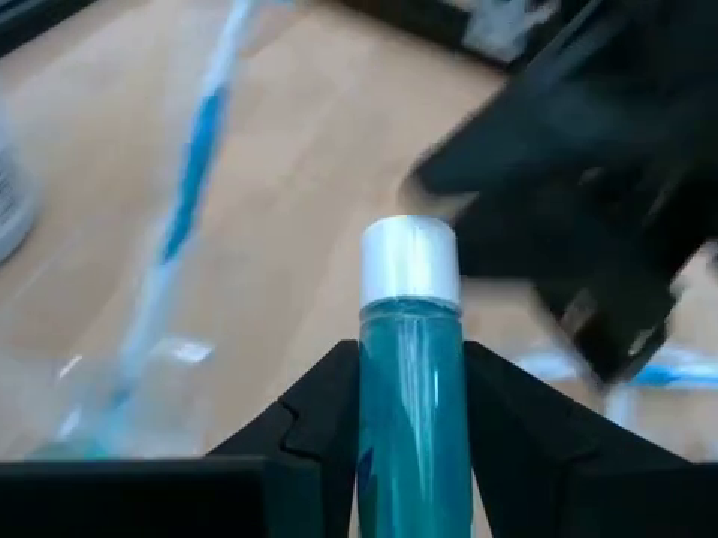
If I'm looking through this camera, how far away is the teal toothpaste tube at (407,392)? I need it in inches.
Approx. 3.5 in
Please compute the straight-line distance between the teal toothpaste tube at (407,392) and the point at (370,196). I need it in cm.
Approx. 23.0 cm
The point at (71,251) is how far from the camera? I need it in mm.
Approx. 239 mm
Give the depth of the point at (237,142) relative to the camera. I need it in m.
Approx. 0.306 m
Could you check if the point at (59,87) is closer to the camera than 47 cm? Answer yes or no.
Yes
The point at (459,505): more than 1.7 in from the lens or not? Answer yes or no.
Yes
